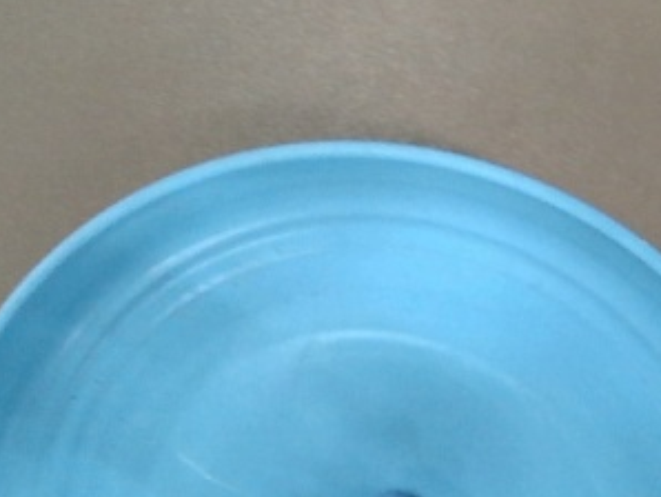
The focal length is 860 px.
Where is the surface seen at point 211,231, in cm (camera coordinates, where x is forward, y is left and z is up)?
(18.8, 2.5, 0.3)

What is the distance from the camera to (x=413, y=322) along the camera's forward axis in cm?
18.6

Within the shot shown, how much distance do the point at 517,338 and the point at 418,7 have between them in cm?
7.6

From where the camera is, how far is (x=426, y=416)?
0.19 metres

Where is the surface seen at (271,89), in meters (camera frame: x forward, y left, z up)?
(0.201, 0.013, 0.036)

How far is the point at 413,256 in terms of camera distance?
0.601ft

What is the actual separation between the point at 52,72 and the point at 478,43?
10.2cm

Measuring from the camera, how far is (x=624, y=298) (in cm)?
16.6

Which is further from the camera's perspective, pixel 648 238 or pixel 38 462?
pixel 38 462

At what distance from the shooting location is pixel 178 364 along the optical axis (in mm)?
199

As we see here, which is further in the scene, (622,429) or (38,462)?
(38,462)

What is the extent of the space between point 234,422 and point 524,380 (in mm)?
67

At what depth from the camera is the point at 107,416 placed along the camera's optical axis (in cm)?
20.2

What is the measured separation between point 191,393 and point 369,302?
47 millimetres

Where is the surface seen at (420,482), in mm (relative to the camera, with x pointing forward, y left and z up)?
(187, -20, -52)

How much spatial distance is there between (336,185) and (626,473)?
8.6cm

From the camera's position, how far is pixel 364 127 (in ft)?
0.64

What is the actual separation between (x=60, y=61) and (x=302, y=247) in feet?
0.25

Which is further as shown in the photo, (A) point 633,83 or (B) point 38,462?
(B) point 38,462

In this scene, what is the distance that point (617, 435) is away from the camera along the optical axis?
17.4 cm

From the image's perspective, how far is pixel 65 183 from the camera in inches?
8.48
